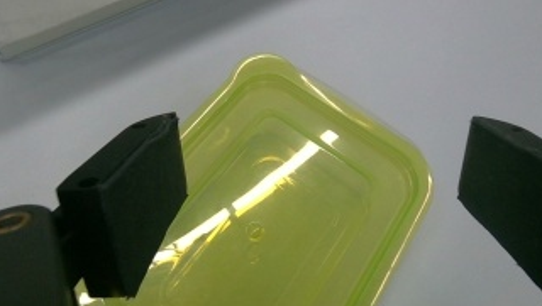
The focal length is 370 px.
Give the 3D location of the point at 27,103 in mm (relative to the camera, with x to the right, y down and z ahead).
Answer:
(-142, -29, 224)

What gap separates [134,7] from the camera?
0.254 m

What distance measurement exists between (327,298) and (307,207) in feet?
0.159

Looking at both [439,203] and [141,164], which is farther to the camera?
[439,203]

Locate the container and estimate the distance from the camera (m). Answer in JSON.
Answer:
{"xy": [295, 229], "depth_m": 0.200}

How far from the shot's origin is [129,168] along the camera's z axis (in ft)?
0.260

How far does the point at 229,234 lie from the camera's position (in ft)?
0.649

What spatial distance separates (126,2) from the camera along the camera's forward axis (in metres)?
0.250

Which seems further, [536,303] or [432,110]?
[432,110]

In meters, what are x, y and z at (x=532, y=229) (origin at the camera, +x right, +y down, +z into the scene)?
(0.057, 0.017, 0.075)

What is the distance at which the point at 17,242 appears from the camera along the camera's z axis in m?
0.066

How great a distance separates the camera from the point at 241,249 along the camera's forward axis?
195 millimetres

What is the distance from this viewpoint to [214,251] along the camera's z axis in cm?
19.4

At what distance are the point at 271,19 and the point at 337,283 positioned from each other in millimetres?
183

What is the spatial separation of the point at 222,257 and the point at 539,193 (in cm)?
15.1

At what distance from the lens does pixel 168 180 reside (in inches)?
3.77

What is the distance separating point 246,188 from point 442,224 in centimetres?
11.5

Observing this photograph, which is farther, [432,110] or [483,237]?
[432,110]
